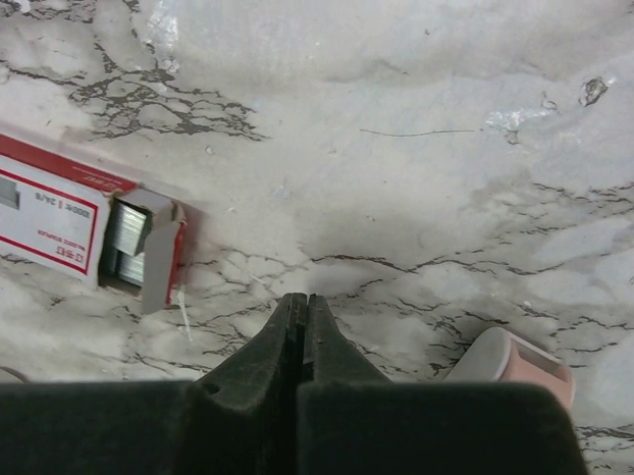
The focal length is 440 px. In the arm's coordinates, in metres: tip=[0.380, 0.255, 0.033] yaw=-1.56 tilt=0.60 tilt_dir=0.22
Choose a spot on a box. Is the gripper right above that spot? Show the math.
Box: pixel (40, 199)
Spot straight below the gripper: (315, 286)
Gap right in the picture ≈ -0.093 m
Gap up in the picture ≈ 0.035 m
Picture right, in the arm's axes = (cos(yaw), sin(yaw)) = (cos(-1.56), sin(-1.56)) = (0.011, -1.000)
Picture up, in the arm's axes = (-sin(yaw), cos(yaw)) = (1.000, 0.011)
Move = gap right * picture right + gap up * picture up = -0.093 * (0.011, -1.000) + 0.035 * (1.000, 0.011) = (0.034, 0.093) m
Target = tip + move = (0.380, 0.255) + (0.034, 0.093) = (0.414, 0.348) m
Distance to move = sqrt(0.034^2 + 0.093^2) = 0.099 m
Lined up (within 0.02 m)? 0.099 >= 0.02, so no
